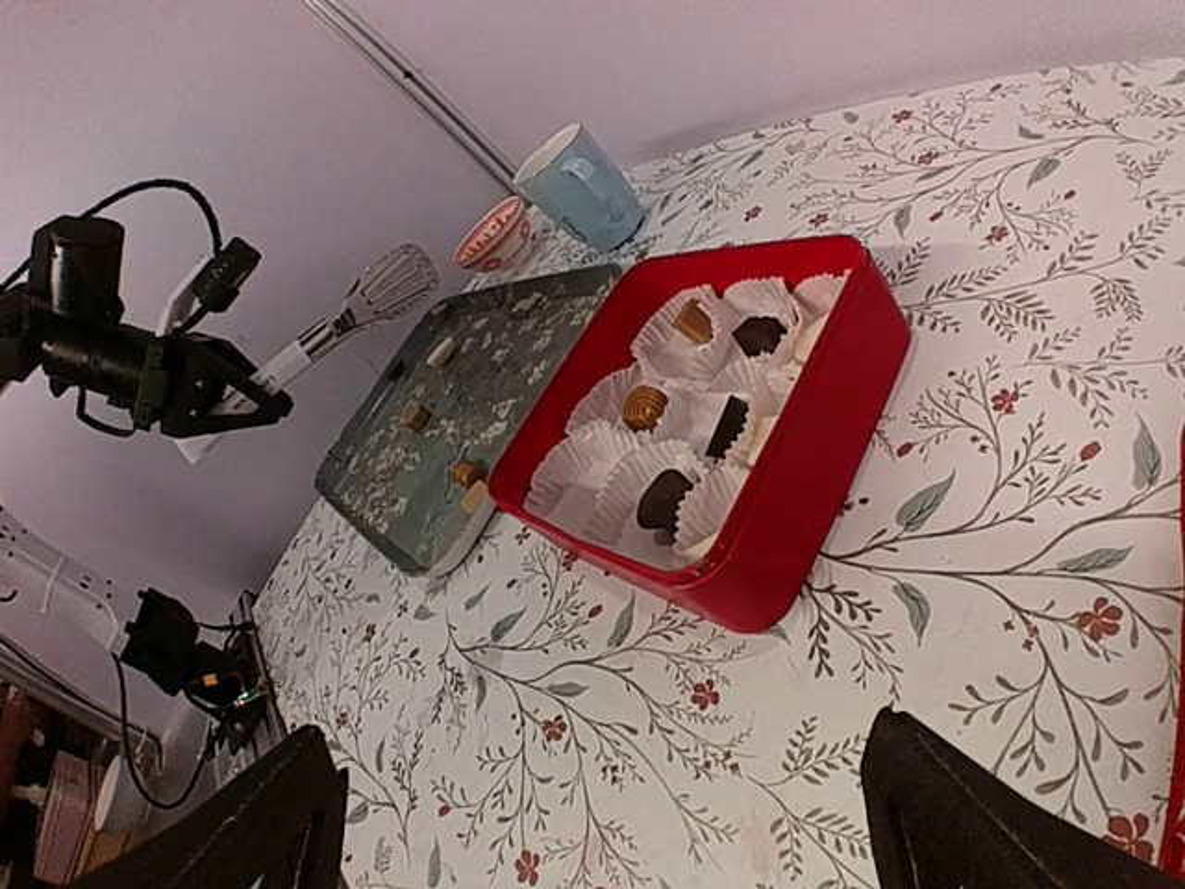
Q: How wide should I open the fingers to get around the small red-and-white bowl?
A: 92 mm
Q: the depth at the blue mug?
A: 509 mm
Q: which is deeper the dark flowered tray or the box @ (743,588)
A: the dark flowered tray
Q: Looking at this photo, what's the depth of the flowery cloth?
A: 305 mm
